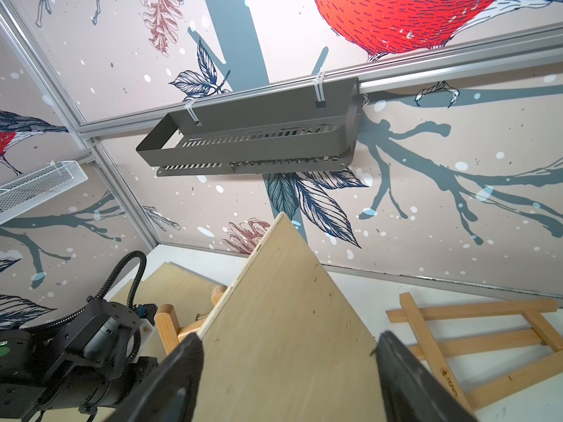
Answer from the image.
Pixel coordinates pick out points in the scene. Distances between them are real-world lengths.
Between the spot at (453, 285) and the spot at (153, 216), what's the distance? -> 92.6 centimeters
How far is the spot at (263, 152) from where the picture was taken? -> 34.2 centimeters
What's the camera's distance to the spot at (421, 369)? -> 7.1 centimeters
How far does the spot at (156, 113) lie from the point of view of this shot? -> 54.1 centimeters
Range to the spot at (453, 285)? -> 50.2 centimeters
Please report the distance between the lens and the spot at (363, 234). -> 56.4 centimeters
Depth estimate for the spot at (153, 216), please. -> 87.8 centimeters
